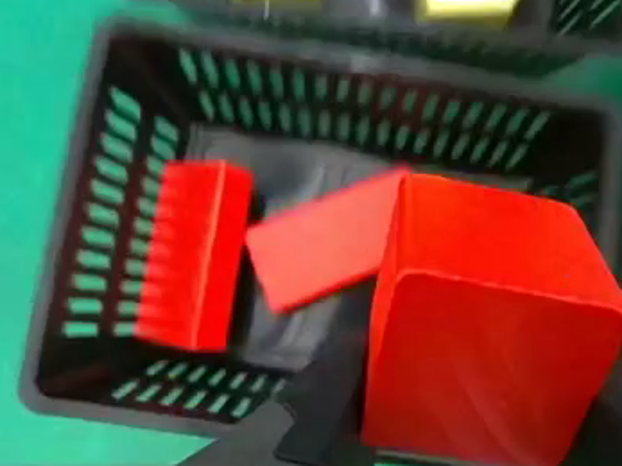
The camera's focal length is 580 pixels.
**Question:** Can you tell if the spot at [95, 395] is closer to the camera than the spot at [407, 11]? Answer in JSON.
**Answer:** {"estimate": true}

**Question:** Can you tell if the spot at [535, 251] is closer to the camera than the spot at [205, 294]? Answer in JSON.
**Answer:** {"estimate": true}

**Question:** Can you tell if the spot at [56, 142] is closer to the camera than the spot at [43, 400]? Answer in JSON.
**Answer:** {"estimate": false}

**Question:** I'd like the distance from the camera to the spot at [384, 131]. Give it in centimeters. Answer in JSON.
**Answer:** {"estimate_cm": 20.3}

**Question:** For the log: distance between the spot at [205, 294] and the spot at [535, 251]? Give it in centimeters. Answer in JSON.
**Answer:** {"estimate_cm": 13.5}

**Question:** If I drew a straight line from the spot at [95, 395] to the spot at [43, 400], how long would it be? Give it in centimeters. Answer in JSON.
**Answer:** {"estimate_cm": 1.3}

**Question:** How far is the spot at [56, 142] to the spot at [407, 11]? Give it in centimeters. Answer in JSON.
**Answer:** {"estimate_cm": 14.1}

